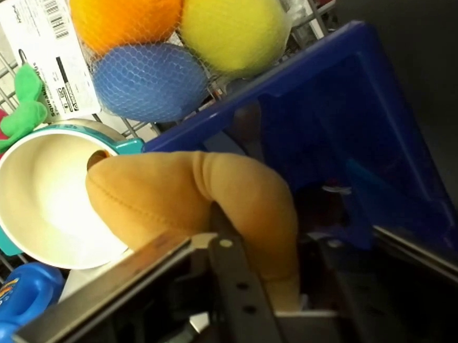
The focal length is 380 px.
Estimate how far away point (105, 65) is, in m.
0.281
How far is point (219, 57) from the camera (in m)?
0.279
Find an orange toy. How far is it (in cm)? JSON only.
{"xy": [113, 22], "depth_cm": 26.6}
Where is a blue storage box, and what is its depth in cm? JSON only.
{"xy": [342, 87], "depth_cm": 21.8}
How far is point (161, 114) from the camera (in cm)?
28.8
